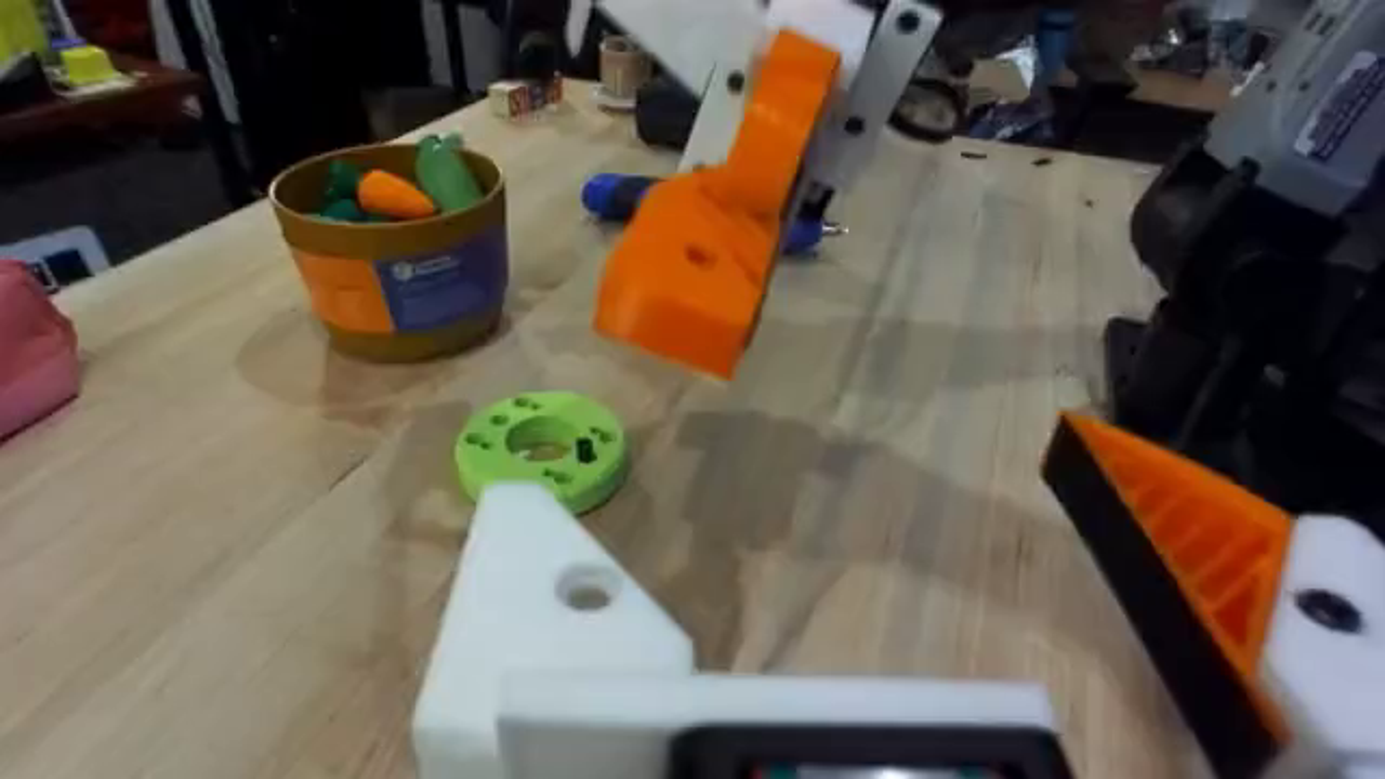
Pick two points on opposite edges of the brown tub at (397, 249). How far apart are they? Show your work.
Physical size: about 12.4 cm
Edge pixels: (295, 262), (508, 241)
Apparent size = sqrt((508 - 295)^2 + (262 - 241)^2) = 214 px
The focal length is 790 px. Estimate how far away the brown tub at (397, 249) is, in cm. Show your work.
Distance = focal length * physical size / apparent size = 790 * 12.4 / 214 = 45.8 cm
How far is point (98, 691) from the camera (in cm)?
31.4
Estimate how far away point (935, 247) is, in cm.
66.9
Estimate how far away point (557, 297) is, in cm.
58.0
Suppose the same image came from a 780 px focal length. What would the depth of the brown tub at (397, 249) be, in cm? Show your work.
Distance = focal length * physical size / apparent size = 780 * 12.4 / 214 = 45.2 cm
